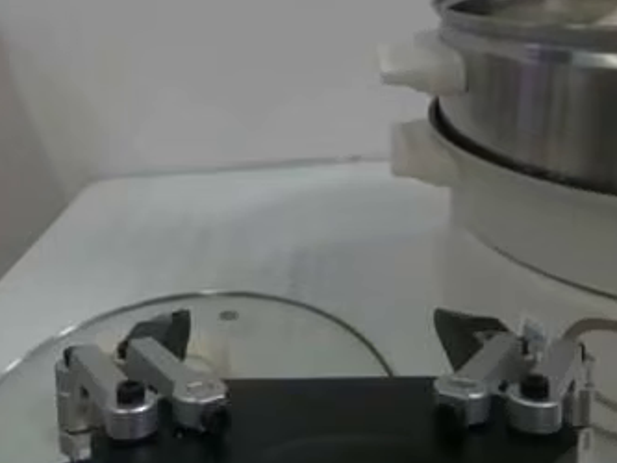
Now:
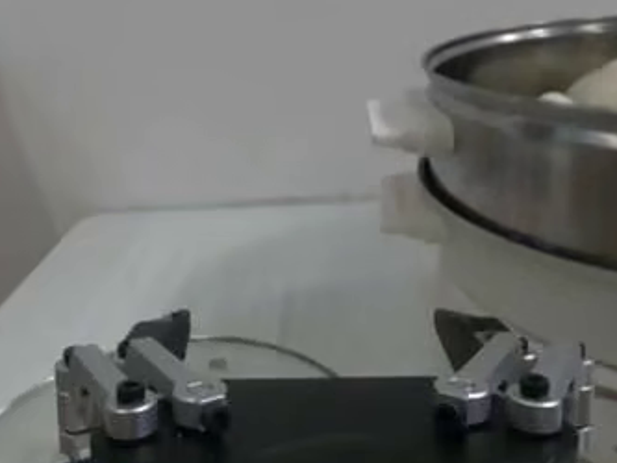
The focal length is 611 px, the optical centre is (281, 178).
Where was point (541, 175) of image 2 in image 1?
[555, 103]
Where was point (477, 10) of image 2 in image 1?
out of view
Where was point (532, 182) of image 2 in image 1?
[546, 112]
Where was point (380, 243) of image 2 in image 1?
[390, 200]
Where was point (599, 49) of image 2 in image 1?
out of view
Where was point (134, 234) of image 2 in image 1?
[142, 197]
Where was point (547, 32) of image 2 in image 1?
out of view
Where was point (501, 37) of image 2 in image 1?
out of view
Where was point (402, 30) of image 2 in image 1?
out of view
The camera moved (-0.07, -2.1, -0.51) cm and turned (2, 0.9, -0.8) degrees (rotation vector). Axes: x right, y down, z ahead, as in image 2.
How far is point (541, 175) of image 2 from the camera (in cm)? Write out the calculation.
Match in image 1: (555, 103)
Lens distortion: small
Without the rotation = (555, 103) rotated by (-2, -0.9, 0.8) degrees = (543, 129)
Parallax in y = 129 - 175 = -46 px
Pixels from centre = 129 - 178 = -49 px
Depth = (focal length · move down - pixels from centre · move ahead) / parallax = (611 · (-2.1) - (-49) · (-0.51)) / (-46) = (-1283.1 - 24.99) / (-46) = -1308.09 / (-46) = 28.4 cm
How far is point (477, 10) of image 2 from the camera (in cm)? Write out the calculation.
Match in image 1: out of view, so can't triangulate
Estimated depth ≈ 64.9 cm
